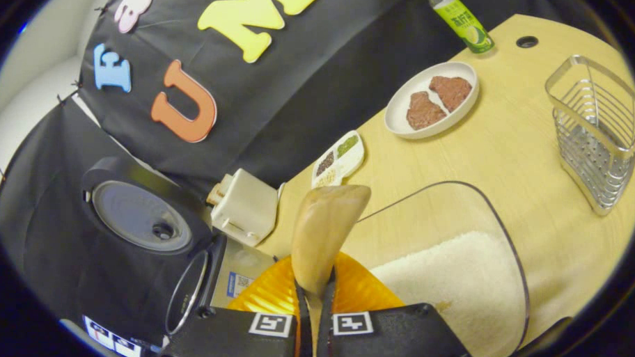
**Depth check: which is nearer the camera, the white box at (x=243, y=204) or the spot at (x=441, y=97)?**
The spot at (x=441, y=97)

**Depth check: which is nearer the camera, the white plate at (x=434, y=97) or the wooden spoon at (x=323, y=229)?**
The wooden spoon

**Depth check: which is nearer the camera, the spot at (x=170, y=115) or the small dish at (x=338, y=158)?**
The small dish at (x=338, y=158)

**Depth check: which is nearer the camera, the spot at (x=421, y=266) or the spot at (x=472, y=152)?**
The spot at (x=421, y=266)

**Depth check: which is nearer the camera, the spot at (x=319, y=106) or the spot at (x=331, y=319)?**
The spot at (x=331, y=319)

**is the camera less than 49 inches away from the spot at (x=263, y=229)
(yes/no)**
Yes

